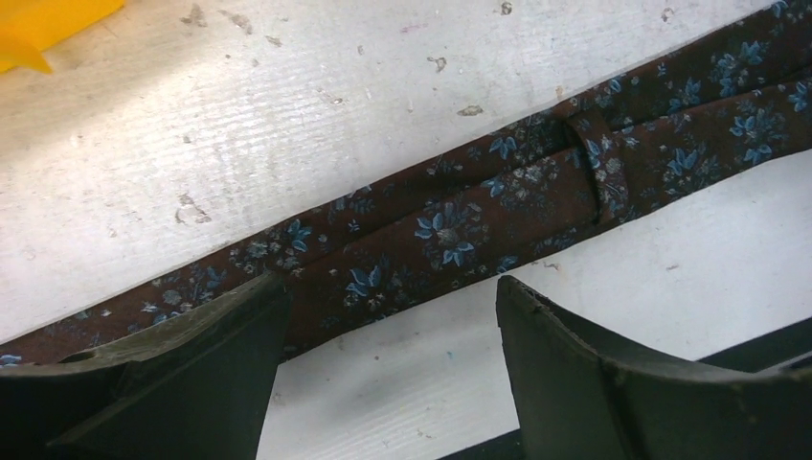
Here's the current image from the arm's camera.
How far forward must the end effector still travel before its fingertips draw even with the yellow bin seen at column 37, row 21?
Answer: 4.2 centimetres
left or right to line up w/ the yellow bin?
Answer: left
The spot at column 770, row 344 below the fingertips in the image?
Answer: yes
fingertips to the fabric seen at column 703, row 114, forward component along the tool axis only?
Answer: 8.0 centimetres
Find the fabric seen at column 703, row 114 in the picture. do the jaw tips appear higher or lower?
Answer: lower
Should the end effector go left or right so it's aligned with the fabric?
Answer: right
